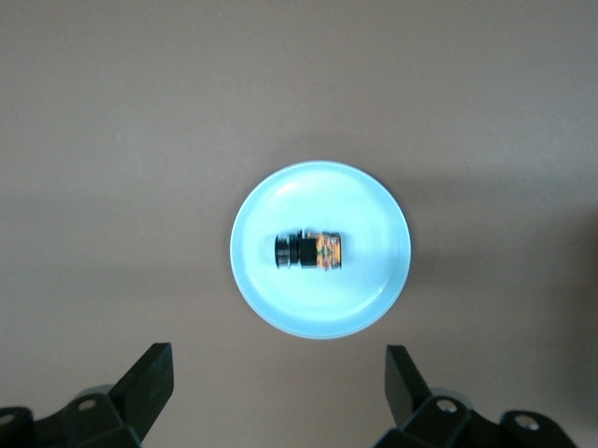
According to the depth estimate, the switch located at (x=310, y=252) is 36.0 centimetres from the camera.
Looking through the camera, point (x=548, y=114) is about 35.5 centimetres away.
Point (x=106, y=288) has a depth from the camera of 41.4 centimetres.
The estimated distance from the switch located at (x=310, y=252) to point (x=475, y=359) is 22.2 centimetres.
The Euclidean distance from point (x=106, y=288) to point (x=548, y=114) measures 50.6 centimetres.
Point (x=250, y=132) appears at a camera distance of 37.7 centimetres.
